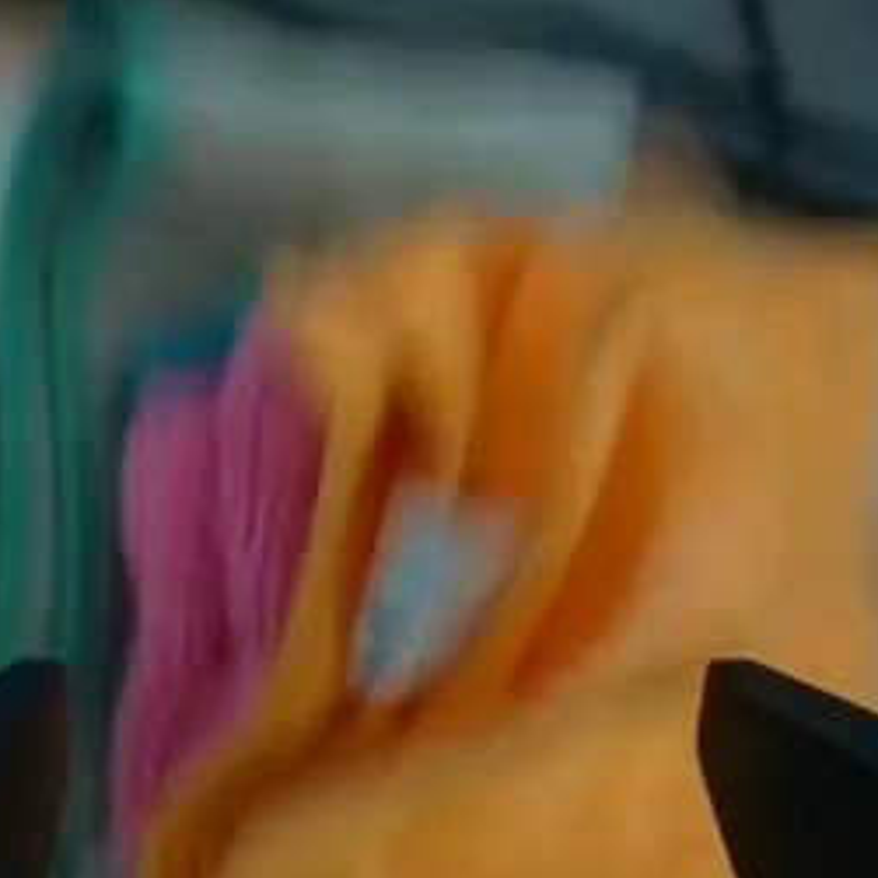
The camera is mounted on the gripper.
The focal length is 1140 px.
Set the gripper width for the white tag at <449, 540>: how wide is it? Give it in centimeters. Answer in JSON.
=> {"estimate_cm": 1.9}
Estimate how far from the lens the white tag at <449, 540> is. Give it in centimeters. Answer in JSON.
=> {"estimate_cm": 19.0}
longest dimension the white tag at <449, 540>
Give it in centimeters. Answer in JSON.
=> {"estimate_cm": 3.3}
